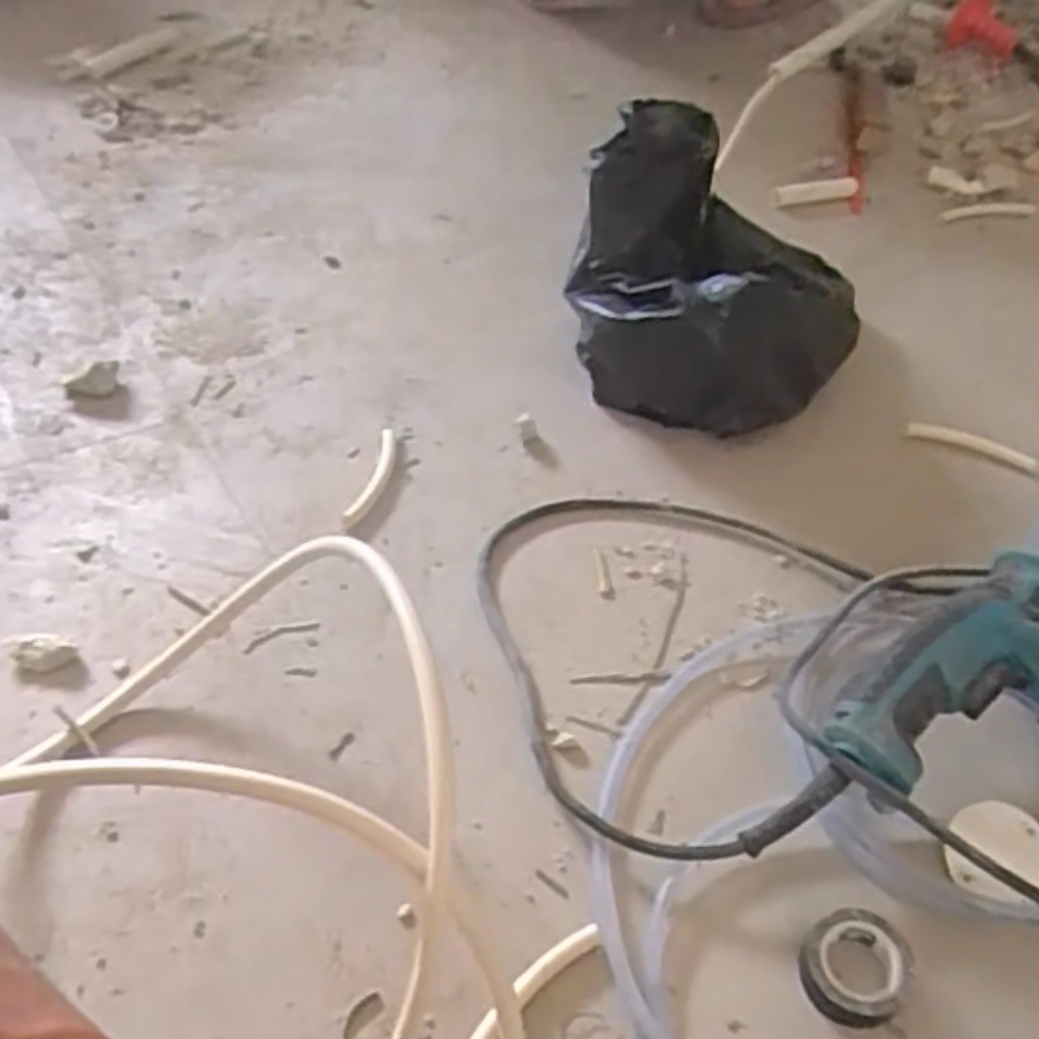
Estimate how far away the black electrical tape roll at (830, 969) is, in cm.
56.1
